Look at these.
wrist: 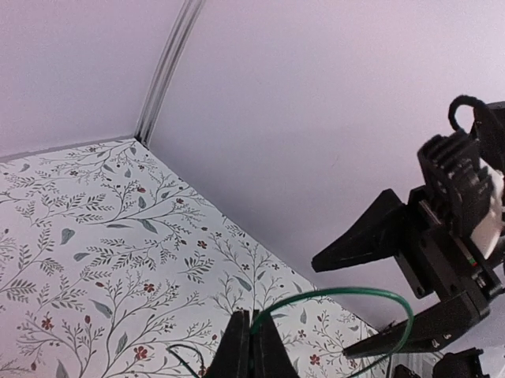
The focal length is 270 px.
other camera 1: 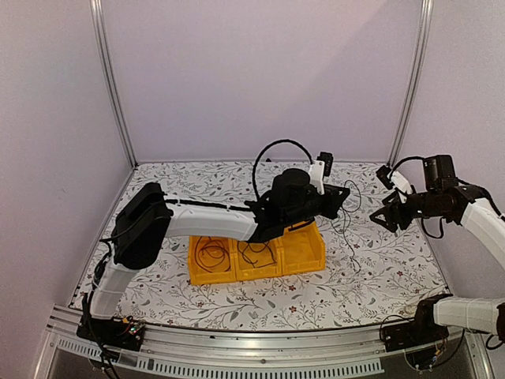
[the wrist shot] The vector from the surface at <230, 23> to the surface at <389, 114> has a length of 35 centimeters.
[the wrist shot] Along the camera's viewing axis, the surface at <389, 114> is 39 centimeters out.
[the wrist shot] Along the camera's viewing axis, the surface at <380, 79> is 38 centimeters out.
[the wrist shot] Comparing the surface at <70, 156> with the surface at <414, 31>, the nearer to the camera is the surface at <414, 31>.
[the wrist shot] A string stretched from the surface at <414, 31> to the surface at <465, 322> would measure 43 centimeters.
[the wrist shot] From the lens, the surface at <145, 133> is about 63 centimeters away.
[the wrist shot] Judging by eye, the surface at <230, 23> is 48 centimeters from the camera.
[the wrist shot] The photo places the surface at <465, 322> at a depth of 10 centimeters.
